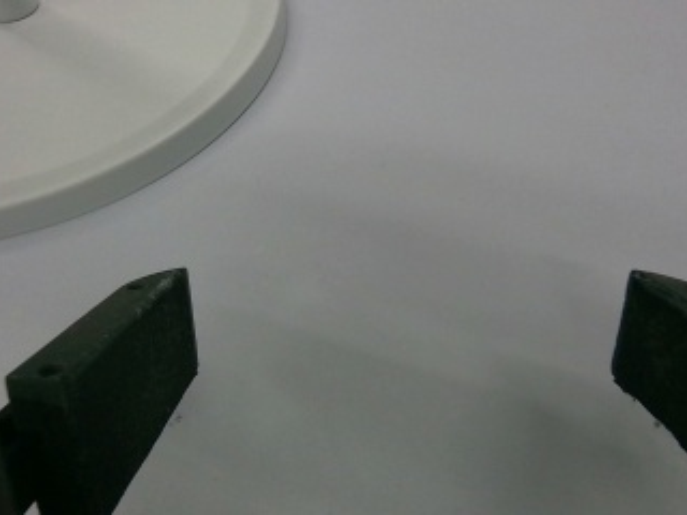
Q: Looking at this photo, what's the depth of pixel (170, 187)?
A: Approximately 14.1 centimeters
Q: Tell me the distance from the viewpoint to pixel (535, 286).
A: Approximately 12.2 centimeters
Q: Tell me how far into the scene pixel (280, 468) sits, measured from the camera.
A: Approximately 10.1 centimeters
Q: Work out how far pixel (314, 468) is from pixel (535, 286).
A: Approximately 7.2 centimeters
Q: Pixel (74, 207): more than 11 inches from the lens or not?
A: No
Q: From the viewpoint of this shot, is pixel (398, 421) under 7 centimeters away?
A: No
